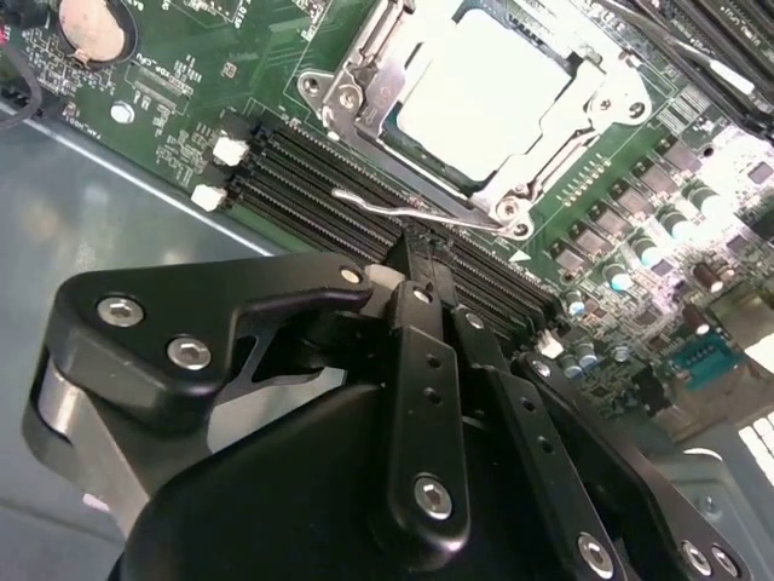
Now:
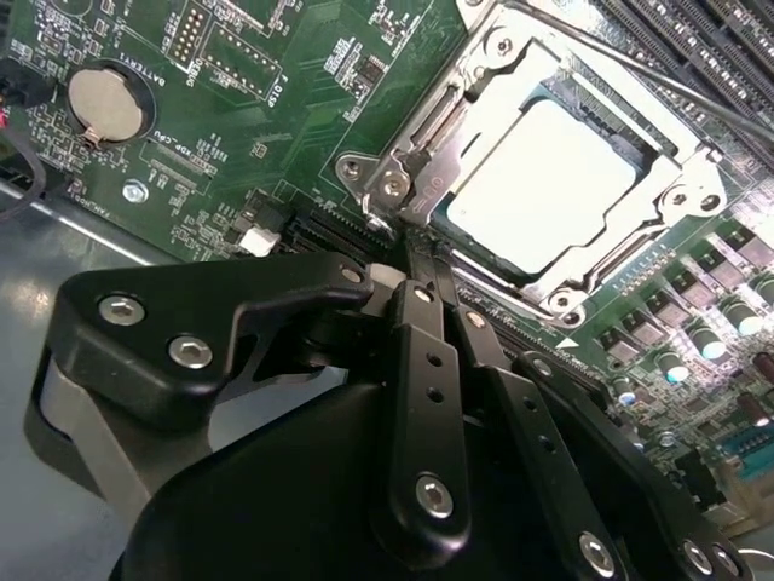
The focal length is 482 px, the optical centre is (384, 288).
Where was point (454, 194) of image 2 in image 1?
[401, 103]
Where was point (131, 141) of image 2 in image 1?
[116, 62]
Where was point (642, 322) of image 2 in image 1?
[584, 230]
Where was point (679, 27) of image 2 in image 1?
out of view
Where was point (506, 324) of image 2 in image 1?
[462, 238]
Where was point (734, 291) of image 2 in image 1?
[669, 199]
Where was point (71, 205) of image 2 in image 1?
[66, 126]
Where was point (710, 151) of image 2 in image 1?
[629, 57]
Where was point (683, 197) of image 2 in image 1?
[609, 103]
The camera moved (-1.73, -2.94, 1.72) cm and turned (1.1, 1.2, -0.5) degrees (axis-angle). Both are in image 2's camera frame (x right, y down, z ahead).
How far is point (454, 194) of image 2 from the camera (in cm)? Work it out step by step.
In image 1: (401, 103)
Lens distortion: small
With the camera's turn undone = (401, 103) rotated by (-1.1, -1.2, 0.5) degrees = (392, 114)
Disparity in y = 114 - 194 = -80 px
Pixels from centre = 114 - 288 = -174 px
Depth = (focal length * move down - pixels from centre * move ahead) / disparity = (482 * (-2.94) - (-174) * 1.72) / (-80) = (-1417.08 - (-299.28)) / (-80) = -1117.8 / (-80) = 14.0 cm
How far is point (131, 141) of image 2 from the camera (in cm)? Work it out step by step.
In image 1: (116, 62)
Lens distortion: small
With the camera's turn undone = (116, 62) rotated by (-1.1, -1.2, 0.5) degrees = (107, 68)
Disparity in y = 68 - 141 = -73 px
Pixels from centre = 68 - 288 = -220 px
Depth = (focal length * move down - pixels from centre * move ahead) / disparity = (482 * (-2.94) - (-220) * 1.72) / (-73) = (-1417.08 - (-378.4)) / (-73) = -1038.68 / (-73) = 14.2 cm
